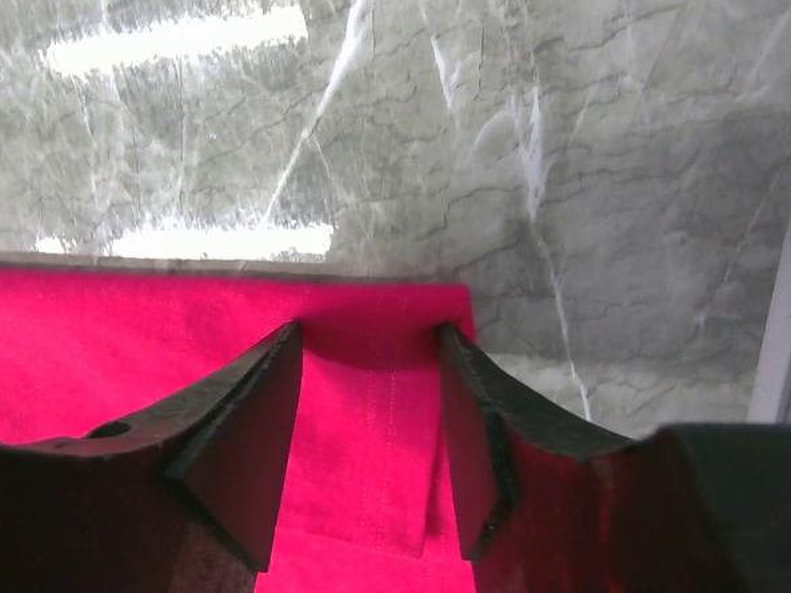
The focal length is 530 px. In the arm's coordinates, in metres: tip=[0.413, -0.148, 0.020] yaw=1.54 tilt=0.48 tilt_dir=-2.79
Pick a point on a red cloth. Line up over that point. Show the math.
Red cloth: at (60, 352)
Where the gripper would land: (369, 332)
Offset right in the image ~ -0.106 m
Offset up in the image ~ -0.019 m
Image right, in the arm's axes = (cos(yaw), sin(yaw)) = (cos(1.54), sin(1.54)) = (0.031, 1.000)
Image up, in the arm's axes = (-sin(yaw), cos(yaw)) = (-1.000, 0.031)
Move = offset right * image right + offset up * image up = -0.106 * (0.031, 1.000) + (-0.019) * (-1.000, 0.031) = (0.016, -0.107) m
New position = tip + move = (0.413, -0.148) + (0.016, -0.107) = (0.429, -0.255) m
Distance to move = sqrt(0.016**2 + (-0.107)**2) = 0.108 m
Lined up to begin with (within 0.02 m)? 0.108 >= 0.02, so no
